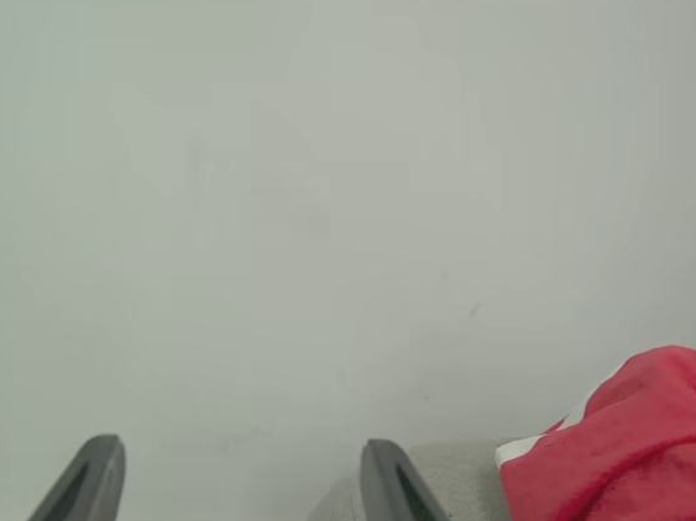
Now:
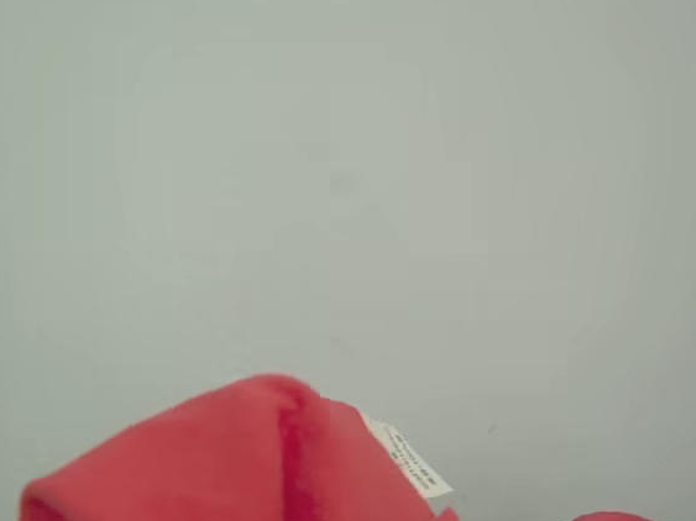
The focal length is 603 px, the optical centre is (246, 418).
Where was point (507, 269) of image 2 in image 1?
[495, 116]
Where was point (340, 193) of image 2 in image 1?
[304, 20]
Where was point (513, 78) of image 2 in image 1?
out of view
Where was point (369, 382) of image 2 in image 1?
[340, 260]
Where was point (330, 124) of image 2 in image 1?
out of view
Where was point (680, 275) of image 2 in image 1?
[678, 121]
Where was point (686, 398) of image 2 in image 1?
[678, 264]
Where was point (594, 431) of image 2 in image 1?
[582, 307]
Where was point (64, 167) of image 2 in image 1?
out of view
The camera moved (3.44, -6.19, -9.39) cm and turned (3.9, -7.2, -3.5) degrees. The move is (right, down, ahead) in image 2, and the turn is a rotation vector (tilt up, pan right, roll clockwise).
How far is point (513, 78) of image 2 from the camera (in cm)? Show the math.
In image 1: out of view, so can't triangulate
Depth ≈ 51.5 cm
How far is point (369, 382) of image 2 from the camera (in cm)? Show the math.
In image 1: (340, 260)
Lens distortion: small
Corrected for the turn = (340, 260) rotated by (-3.9, 7.2, 3.5) degrees = (426, 308)
Disparity in y = 308 − 382 = -74 px
Pixels from centre = 308 − 418 = -110 px
Depth = (focal length × move down − pixels from centre × move ahead) / disparity = (603 × (-6.19) − (-110) × (-9.39)) / (-74) = (-3732.57 − 1032.9) / (-74) = -4765.47 / (-74) = 64.4 cm
